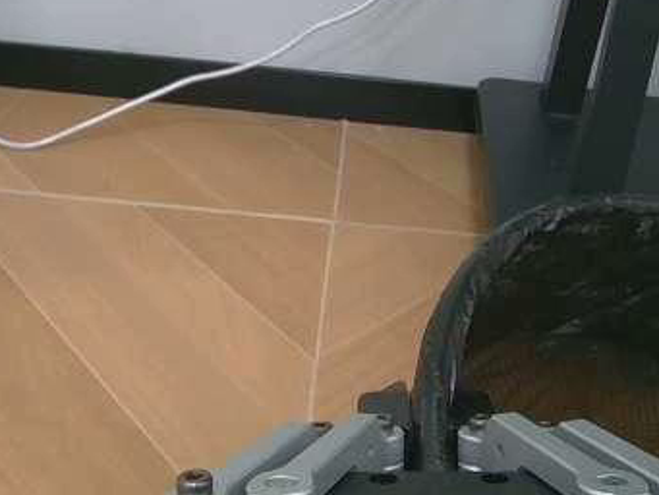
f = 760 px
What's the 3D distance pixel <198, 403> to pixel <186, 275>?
15.5 centimetres
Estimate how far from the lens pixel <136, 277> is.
68.6 centimetres
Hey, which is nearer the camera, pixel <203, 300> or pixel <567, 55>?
pixel <203, 300>
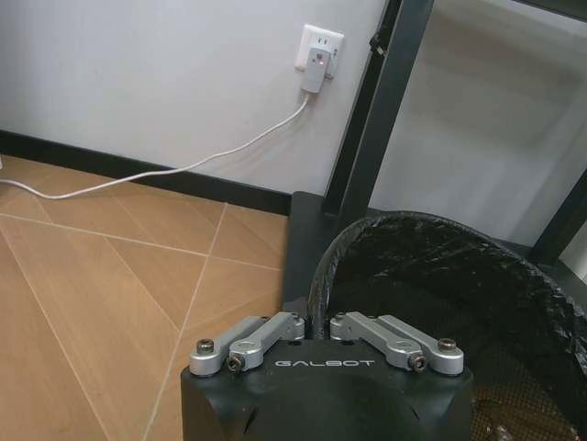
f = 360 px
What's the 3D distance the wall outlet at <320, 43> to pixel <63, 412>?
73.3 centimetres
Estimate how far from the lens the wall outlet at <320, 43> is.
72.6 centimetres
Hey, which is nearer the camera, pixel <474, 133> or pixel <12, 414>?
pixel <12, 414>
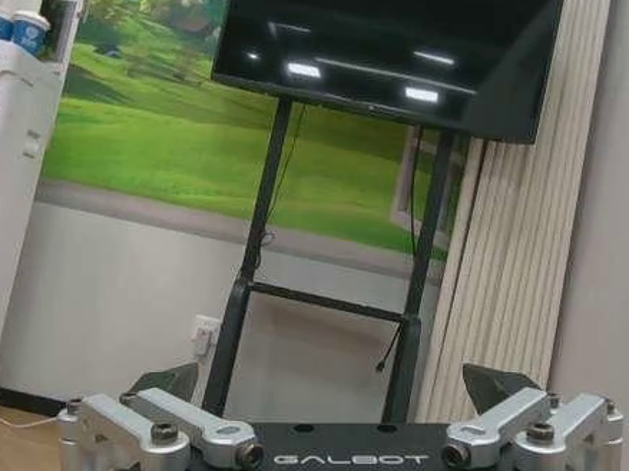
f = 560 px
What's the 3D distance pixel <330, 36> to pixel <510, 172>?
68.4 centimetres
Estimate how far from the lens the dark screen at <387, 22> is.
163.7 centimetres
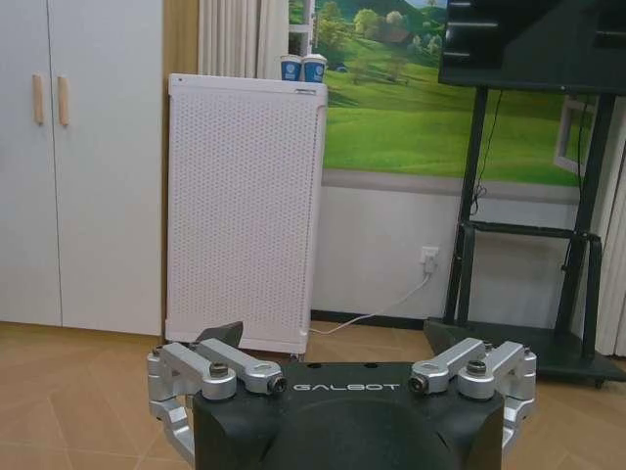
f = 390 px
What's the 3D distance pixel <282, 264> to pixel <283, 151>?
41.2 centimetres
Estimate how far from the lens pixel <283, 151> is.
135.5 centimetres
